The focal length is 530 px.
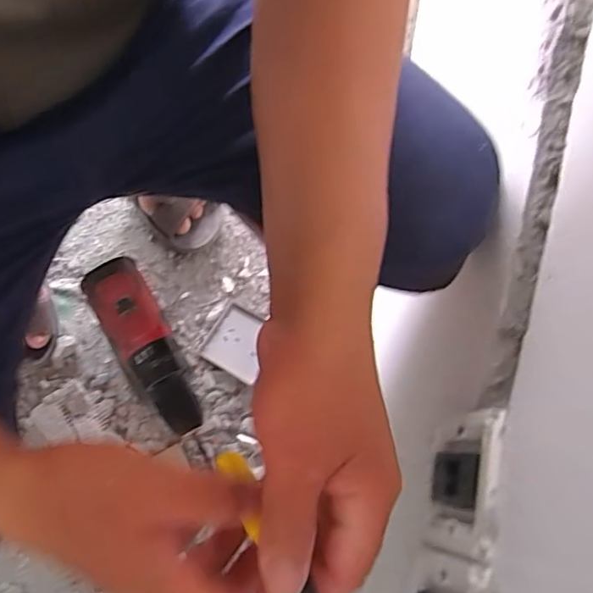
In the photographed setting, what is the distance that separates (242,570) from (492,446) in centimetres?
15.6

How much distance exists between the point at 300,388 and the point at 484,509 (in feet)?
0.516

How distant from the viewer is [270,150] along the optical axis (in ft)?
0.966

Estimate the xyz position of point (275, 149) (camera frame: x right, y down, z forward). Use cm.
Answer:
(-1.5, -7.8, 28.8)

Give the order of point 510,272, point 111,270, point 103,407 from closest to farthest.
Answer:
point 510,272 < point 111,270 < point 103,407

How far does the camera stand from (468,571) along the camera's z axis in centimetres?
31.4

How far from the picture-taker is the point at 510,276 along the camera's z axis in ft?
1.236

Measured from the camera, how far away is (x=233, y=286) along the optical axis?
724 millimetres

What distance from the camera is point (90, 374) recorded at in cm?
64.1

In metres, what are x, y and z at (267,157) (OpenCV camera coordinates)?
(-0.020, -0.076, 0.299)

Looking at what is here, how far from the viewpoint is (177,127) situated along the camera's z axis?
37.1 centimetres

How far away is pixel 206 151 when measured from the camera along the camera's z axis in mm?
372

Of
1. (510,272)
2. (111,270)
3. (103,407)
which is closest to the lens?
(510,272)

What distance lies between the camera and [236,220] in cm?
75.1

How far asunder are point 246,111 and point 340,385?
0.221 metres

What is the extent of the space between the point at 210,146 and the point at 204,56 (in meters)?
0.061

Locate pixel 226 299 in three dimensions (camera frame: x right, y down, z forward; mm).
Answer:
(-101, 4, 710)

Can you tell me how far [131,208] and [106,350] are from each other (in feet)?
0.677

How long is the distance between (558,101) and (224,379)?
0.457m

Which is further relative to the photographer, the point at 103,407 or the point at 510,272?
the point at 103,407

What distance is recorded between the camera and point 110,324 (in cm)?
43.9
